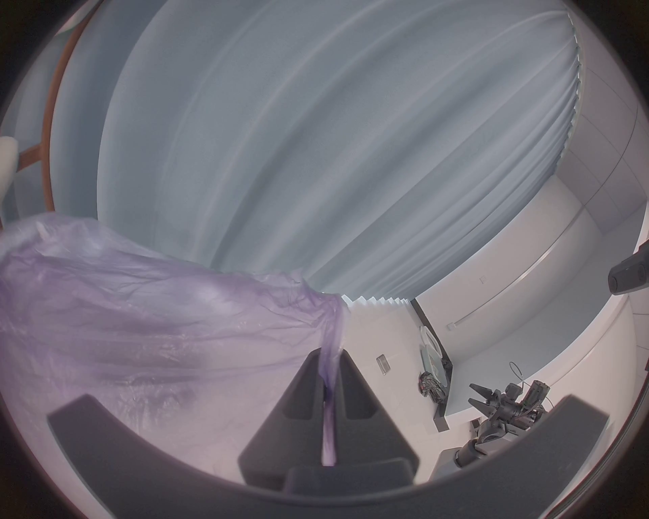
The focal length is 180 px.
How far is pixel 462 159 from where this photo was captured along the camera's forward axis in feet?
1.449

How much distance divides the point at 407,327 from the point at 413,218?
1.407 meters

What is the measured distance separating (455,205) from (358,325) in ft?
2.819

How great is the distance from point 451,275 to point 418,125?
82.58 inches

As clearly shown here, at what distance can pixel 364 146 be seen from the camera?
28.6 centimetres

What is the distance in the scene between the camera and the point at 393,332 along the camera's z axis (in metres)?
1.340

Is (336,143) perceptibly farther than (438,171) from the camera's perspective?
No

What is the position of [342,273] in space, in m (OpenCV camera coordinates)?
(0.076, 0.057, 0.747)

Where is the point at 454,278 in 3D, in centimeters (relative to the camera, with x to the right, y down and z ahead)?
(158.3, 22.5, 185.0)

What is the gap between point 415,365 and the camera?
1.243m

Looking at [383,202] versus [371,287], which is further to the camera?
[371,287]

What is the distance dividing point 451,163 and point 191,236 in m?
0.742

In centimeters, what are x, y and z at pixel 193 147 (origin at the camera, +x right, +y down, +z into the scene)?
(-21.7, -18.5, 21.5)

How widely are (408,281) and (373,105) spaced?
4.372 feet

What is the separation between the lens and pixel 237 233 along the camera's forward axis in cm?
42.0

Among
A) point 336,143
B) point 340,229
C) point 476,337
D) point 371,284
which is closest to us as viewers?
point 336,143

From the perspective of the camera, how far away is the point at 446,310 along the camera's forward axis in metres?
1.873

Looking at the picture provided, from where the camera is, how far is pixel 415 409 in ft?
2.857

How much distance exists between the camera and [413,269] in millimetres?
1126

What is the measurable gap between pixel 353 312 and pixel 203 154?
112.6cm

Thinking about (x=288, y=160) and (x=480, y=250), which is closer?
(x=288, y=160)

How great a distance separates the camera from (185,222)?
27.6 centimetres

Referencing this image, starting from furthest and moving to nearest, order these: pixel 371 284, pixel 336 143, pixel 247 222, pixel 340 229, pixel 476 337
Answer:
pixel 476 337, pixel 371 284, pixel 340 229, pixel 247 222, pixel 336 143
